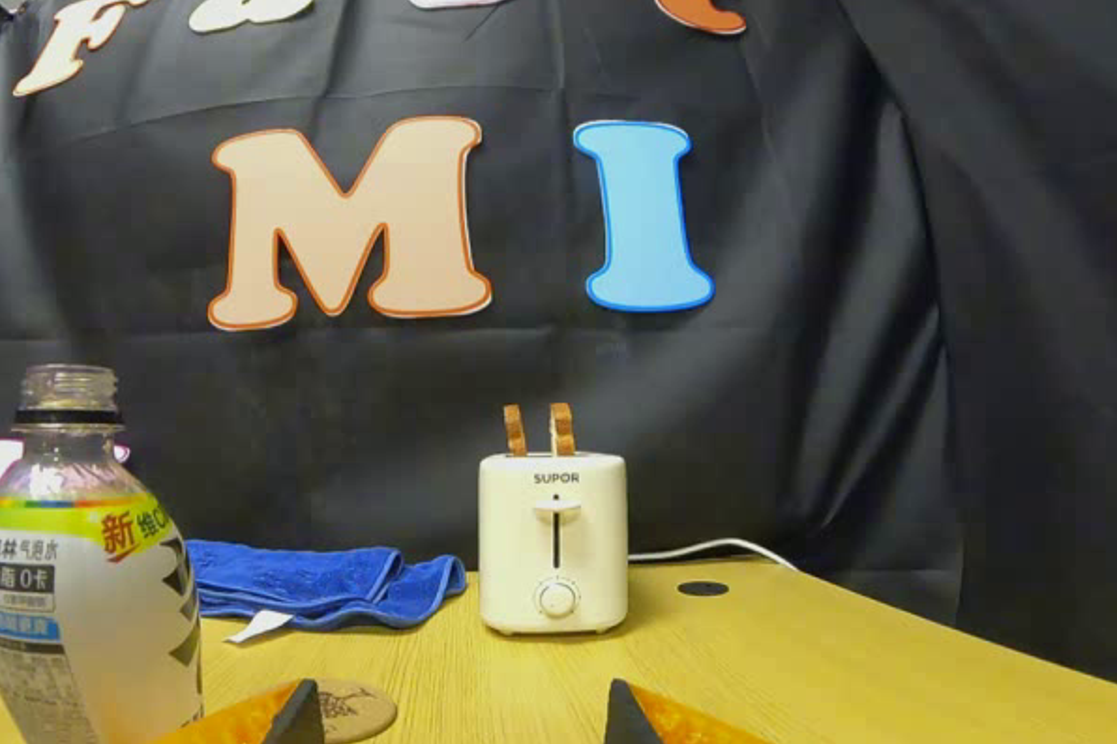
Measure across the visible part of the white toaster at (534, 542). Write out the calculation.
Physical size: about 11.9 cm
Edges: (480, 542), (626, 542)
Size in the image = 626 - 480 = 146 px
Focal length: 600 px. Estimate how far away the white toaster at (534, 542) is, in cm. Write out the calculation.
Distance from the camera = focal length * physical size / size in the image = 600 * 11.9 / 146 = 48.9 cm
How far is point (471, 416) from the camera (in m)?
0.738
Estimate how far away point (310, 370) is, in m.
0.744
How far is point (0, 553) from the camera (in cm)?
10.3
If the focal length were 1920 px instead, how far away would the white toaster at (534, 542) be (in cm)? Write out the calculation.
Distance from the camera = focal length * physical size / size in the image = 1920 * 11.9 / 146 = 156.5 cm
